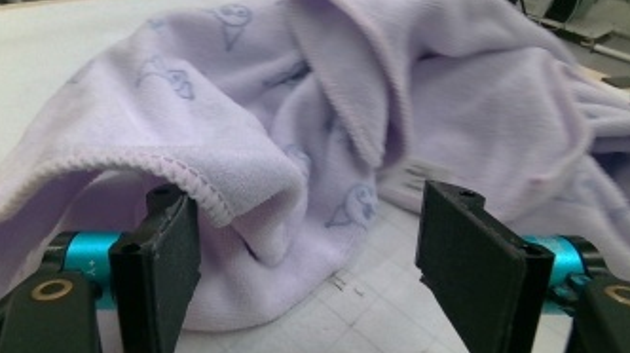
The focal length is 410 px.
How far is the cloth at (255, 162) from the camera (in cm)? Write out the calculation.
Real span ~ 12.4 cm
Edge pixels: (206, 10), (300, 298)
Span in pixels = sqrt((300 - 206)**2 + (298 - 10)**2) = 303 px
Depth = focal length * real span / span in pixels = 410 * 12.4 / 303 = 16.8 cm
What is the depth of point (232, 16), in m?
0.18
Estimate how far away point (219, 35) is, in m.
0.17
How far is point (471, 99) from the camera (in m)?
0.20
